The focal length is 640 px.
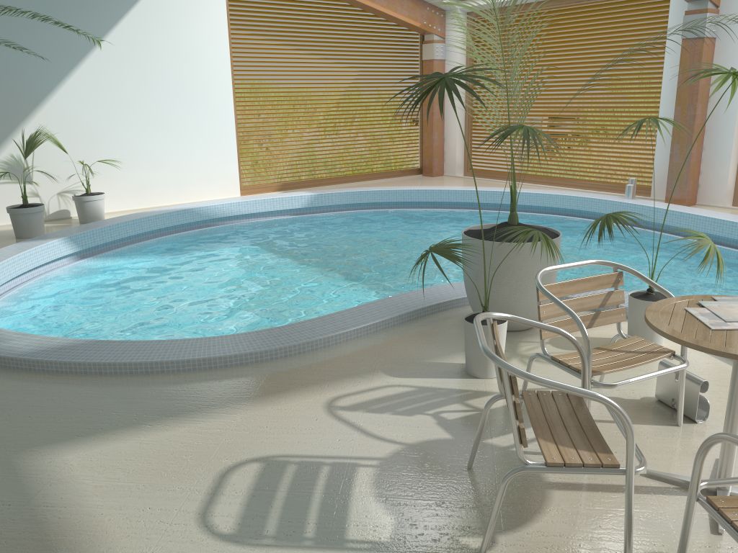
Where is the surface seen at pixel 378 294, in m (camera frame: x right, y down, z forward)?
(0.09, 0.17, 6.06)

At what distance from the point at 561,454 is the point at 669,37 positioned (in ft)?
27.6

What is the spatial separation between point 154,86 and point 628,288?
6991 millimetres

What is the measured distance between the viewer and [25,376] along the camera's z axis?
12.3ft

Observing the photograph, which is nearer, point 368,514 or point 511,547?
point 511,547

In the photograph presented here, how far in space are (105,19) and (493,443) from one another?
8.22 metres

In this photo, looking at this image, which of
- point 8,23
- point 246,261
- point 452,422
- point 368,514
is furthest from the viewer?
point 8,23

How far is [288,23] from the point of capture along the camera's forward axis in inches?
427

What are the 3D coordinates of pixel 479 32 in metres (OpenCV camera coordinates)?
(0.61, -1.35, 3.55)

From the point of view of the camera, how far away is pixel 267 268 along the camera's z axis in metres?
7.07

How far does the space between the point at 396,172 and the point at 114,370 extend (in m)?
9.42

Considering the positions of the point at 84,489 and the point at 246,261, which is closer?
the point at 84,489

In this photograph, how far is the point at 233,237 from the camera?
865 centimetres

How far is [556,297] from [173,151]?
313 inches

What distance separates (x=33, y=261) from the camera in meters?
6.75

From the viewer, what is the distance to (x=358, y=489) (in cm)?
262

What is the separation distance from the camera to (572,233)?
8.48 metres

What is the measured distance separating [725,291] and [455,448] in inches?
166

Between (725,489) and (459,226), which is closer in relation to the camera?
(725,489)

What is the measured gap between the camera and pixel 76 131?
8.69m

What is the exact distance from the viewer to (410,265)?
7.07 m

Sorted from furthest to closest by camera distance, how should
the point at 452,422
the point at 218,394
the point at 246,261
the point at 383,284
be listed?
the point at 246,261, the point at 383,284, the point at 218,394, the point at 452,422

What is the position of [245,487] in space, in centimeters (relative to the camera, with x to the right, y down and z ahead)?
(-51, 88, 265)
